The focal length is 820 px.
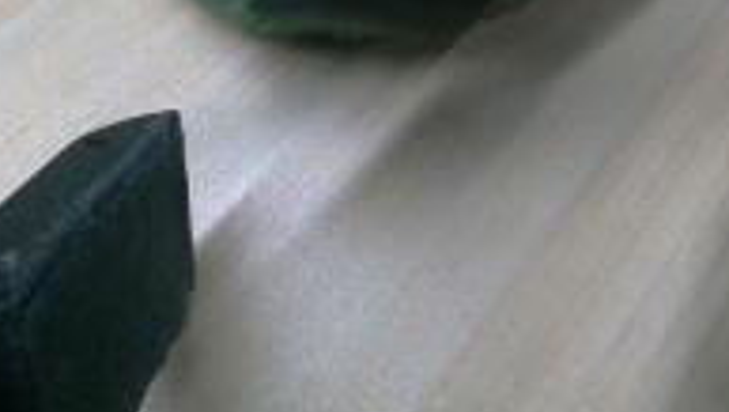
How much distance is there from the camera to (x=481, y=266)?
106 mm

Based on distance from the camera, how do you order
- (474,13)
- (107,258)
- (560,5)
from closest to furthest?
1. (107,258)
2. (474,13)
3. (560,5)

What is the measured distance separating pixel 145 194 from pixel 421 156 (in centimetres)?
4.3

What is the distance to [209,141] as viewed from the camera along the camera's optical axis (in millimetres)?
115

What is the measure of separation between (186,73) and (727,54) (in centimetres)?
7.8

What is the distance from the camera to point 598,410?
0.322 ft

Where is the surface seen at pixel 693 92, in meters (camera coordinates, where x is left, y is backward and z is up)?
(-0.047, -0.112, 0.016)

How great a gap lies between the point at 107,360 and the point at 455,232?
0.163ft

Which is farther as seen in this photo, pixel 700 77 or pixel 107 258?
pixel 700 77

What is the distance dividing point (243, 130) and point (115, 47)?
2.4 centimetres

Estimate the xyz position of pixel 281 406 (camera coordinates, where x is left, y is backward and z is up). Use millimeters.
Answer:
(9, -102, -23)

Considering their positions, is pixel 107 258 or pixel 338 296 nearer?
pixel 107 258

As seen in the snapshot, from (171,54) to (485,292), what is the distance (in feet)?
0.19

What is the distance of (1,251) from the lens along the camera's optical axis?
0.202 ft

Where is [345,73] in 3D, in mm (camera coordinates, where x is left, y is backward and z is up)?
(3, -117, 19)

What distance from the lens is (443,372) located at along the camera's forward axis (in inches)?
3.99

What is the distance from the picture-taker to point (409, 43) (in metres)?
0.12

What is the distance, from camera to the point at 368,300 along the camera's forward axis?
0.346ft

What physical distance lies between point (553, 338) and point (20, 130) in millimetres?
78

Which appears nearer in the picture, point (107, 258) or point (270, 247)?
point (107, 258)

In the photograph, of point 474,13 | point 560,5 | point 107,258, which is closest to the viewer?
point 107,258

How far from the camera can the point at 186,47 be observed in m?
0.12

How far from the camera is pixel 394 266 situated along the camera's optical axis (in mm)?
107
